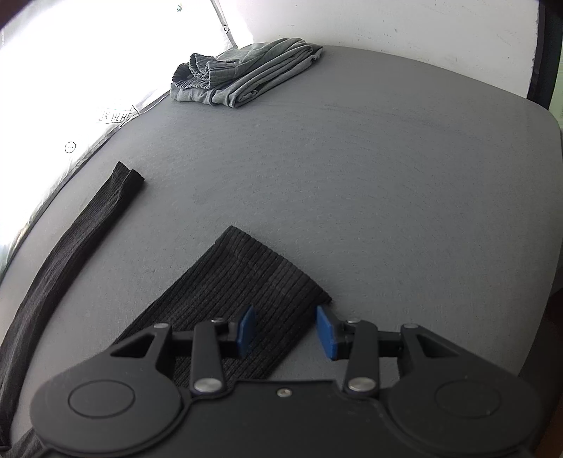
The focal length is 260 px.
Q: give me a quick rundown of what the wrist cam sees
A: The gripper's two blue-tipped fingers are at the bottom of the frame, over a black ribbed fabric item lying on a grey tabletop. Another strip of black fabric runs along the left side, and a folded grey garment sits near the far edge. White panels are visible behind the table.
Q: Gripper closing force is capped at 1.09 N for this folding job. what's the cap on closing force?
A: 1.09 N
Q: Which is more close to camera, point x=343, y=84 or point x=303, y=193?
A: Point x=303, y=193
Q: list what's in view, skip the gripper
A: black ribbed fabric, folded grey garment, grey table, white panels
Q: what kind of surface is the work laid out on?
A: smooth grey tabletop with a curved edge
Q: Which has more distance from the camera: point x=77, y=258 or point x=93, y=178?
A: Point x=93, y=178
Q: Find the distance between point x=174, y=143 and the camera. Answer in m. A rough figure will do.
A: 0.35 m
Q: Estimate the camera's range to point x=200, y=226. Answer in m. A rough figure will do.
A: 0.24 m
